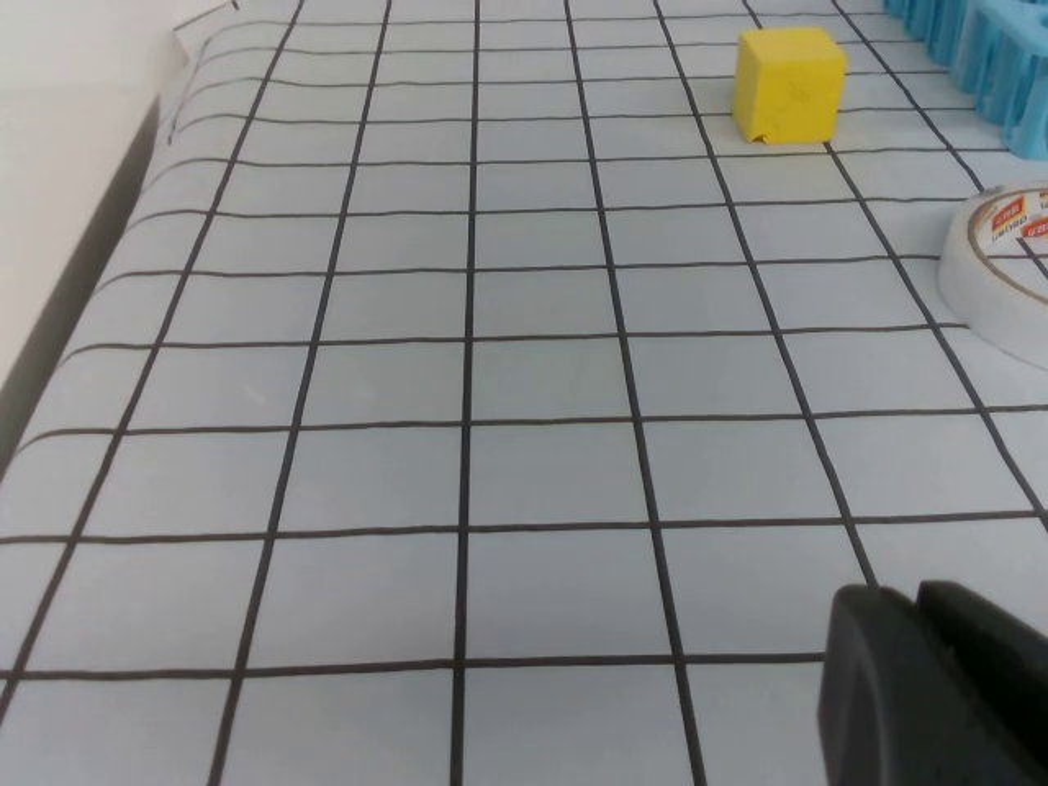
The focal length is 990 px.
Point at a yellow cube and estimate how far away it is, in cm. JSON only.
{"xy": [786, 81], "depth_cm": 40.9}
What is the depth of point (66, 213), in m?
0.52
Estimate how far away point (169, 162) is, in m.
0.43
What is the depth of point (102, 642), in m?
0.23
